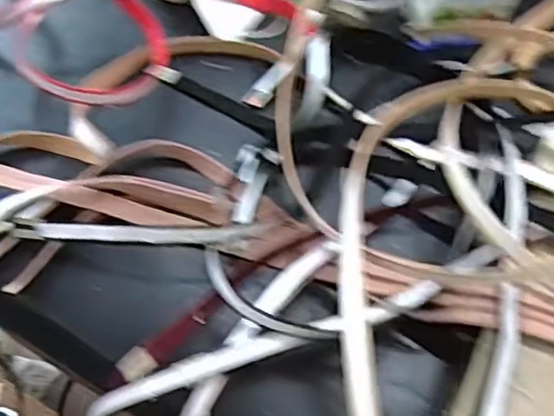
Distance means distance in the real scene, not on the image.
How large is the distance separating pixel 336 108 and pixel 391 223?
93 millimetres

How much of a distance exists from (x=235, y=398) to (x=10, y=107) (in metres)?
0.27

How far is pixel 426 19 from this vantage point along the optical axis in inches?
20.38

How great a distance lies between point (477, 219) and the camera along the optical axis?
403mm

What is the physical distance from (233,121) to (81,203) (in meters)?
0.14

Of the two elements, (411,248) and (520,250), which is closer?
(520,250)

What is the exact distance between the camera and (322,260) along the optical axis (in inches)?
15.39

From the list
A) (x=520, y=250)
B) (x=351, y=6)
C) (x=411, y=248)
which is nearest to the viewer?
(x=520, y=250)

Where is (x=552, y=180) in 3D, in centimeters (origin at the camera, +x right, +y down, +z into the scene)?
(16.6, -1.7, 42.9)

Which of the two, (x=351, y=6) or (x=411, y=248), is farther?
(x=351, y=6)

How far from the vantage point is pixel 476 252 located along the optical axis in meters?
0.40

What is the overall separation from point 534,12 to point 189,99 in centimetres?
29.4

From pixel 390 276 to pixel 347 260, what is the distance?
1.57 inches

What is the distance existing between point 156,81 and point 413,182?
0.20m

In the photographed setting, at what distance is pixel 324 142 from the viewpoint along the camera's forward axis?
455 millimetres

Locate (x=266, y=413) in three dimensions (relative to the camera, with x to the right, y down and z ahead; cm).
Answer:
(-0.8, 11.5, 36.4)

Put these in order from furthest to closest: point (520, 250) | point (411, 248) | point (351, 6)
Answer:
1. point (351, 6)
2. point (411, 248)
3. point (520, 250)

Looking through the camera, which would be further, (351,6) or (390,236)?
(351,6)

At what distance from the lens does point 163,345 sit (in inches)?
14.35

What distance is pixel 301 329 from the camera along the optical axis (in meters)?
0.36

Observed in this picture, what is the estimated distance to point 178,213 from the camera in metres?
0.41

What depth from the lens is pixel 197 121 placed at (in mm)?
473

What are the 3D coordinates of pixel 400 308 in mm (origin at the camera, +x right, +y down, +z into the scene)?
(68, 58, 387)
